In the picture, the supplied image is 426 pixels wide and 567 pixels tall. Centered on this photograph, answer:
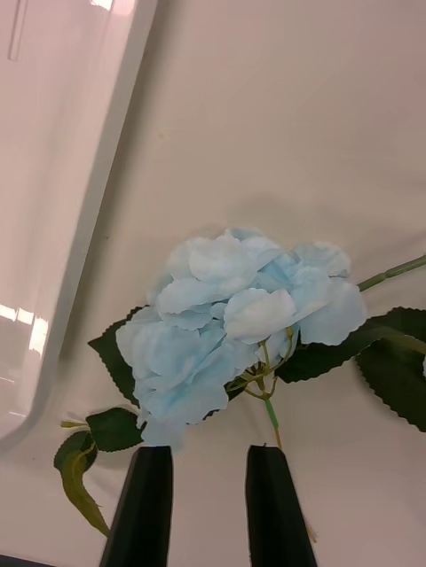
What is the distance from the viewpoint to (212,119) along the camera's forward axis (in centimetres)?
22.6

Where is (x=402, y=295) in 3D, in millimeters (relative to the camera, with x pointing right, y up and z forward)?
(143, -9, 259)

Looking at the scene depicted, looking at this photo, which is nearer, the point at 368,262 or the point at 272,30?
the point at 272,30

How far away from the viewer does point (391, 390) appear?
0.809 feet

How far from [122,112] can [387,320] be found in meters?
0.23

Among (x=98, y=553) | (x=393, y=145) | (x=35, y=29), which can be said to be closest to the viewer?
(x=35, y=29)

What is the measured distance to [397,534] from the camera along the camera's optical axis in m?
0.32

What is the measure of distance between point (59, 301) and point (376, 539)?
0.35m

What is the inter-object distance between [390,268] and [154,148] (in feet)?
0.61

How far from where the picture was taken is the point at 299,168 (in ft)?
0.77

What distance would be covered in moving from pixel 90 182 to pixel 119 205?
0.04 m

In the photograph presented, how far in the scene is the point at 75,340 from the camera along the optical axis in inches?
10.42

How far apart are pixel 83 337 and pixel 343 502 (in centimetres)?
27.1

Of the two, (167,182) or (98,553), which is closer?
(167,182)

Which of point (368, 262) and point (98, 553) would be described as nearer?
point (368, 262)

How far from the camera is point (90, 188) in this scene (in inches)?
7.87

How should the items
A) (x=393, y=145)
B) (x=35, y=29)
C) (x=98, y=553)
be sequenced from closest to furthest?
(x=35, y=29), (x=393, y=145), (x=98, y=553)

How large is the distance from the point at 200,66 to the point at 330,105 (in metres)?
0.09

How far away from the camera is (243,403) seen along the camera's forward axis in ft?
0.92

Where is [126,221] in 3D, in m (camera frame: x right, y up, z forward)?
(-0.059, 0.043, 0.242)

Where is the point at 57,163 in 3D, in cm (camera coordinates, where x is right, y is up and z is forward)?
(-9.9, 7.8, 22.3)

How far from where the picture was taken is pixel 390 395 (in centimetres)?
24.7

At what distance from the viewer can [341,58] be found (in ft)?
0.71
